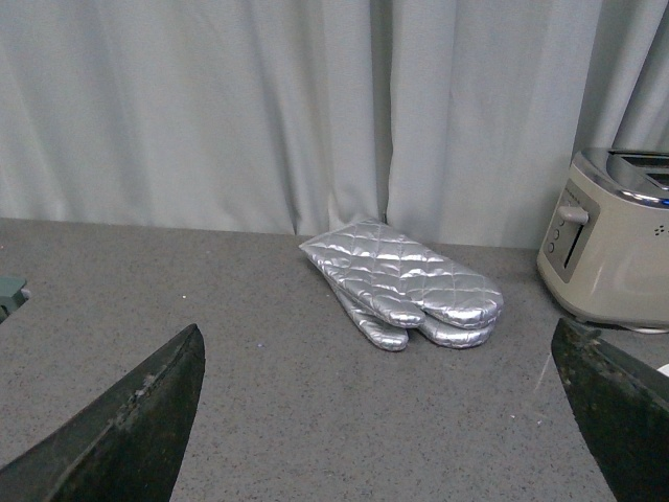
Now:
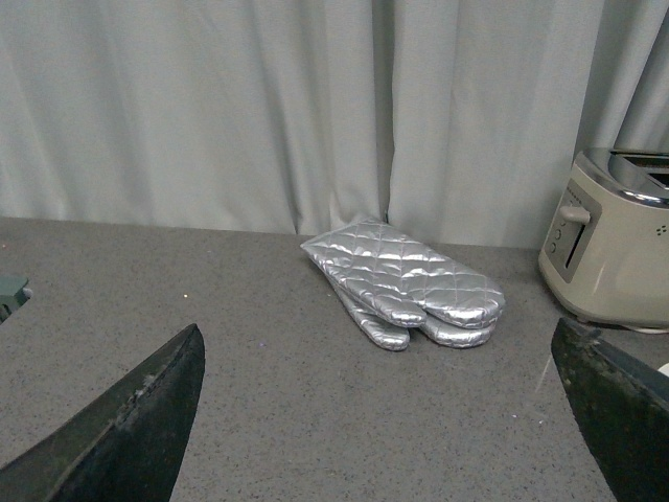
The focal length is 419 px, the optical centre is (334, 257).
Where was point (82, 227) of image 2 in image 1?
[80, 228]
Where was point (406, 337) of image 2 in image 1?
[404, 337]
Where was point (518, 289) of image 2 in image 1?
[517, 289]
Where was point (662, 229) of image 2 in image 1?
[660, 229]
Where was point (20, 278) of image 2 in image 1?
[19, 279]
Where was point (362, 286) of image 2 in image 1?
[360, 286]
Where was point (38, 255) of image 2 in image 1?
[36, 256]
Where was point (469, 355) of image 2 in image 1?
[468, 355]
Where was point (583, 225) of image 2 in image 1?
[582, 225]
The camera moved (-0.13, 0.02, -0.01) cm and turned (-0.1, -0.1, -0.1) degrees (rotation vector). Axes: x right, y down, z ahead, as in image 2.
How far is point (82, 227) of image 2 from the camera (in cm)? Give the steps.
In image 1: (80, 228)
Lens distortion: small
Corrected for the turn = (80, 228) rotated by (0.1, 0.1, 0.1) degrees = (81, 227)
Shift in x = 81 - 82 = -1 px, too small to triangulate
Depth by eye: about 70.2 cm
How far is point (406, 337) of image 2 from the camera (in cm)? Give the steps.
In image 1: (404, 337)
Lens distortion: small
Corrected for the turn = (404, 337) rotated by (0.1, 0.1, 0.1) degrees = (405, 336)
Shift in x = 405 - 406 = -1 px, too small to triangulate
Depth by eye: about 48.1 cm
